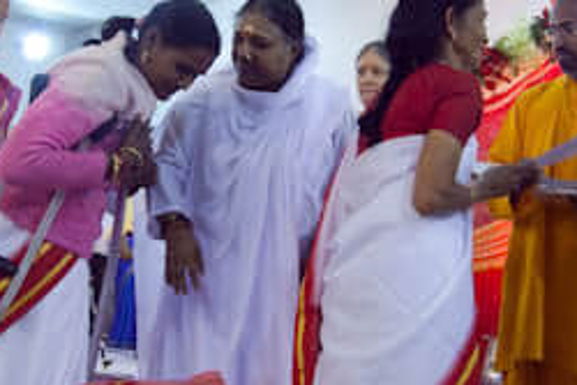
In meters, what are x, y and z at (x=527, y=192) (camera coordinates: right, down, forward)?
(0.67, 0.00, 2.31)

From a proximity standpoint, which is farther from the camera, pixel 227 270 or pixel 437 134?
pixel 227 270

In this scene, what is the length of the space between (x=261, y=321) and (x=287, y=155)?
466 mm

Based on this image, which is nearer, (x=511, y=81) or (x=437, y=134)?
(x=437, y=134)

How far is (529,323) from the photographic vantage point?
7.55ft

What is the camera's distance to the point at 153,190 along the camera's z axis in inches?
90.3

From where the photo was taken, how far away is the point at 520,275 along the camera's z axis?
2372 millimetres

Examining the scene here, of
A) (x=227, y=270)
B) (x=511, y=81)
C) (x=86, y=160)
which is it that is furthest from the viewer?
(x=511, y=81)

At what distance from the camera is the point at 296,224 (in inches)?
88.3

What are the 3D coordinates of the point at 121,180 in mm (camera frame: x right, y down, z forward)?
(-421, -29, 2017)

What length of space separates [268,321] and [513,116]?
1.06m

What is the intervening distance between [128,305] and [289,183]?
4.76 m

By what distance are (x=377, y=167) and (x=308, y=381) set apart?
0.50 metres

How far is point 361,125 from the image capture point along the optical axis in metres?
1.88

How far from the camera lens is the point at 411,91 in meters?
1.76

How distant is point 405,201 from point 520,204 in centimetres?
84

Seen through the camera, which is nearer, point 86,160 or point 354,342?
point 354,342

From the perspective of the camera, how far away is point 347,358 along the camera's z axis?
1.61 m

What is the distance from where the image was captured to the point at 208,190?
2.35 metres

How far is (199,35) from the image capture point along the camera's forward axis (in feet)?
6.87

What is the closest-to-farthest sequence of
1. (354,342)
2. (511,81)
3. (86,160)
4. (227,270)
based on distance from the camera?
1. (354,342)
2. (86,160)
3. (227,270)
4. (511,81)

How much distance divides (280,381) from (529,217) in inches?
34.9

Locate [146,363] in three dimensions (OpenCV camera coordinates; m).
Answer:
(-0.41, 0.49, 2.31)
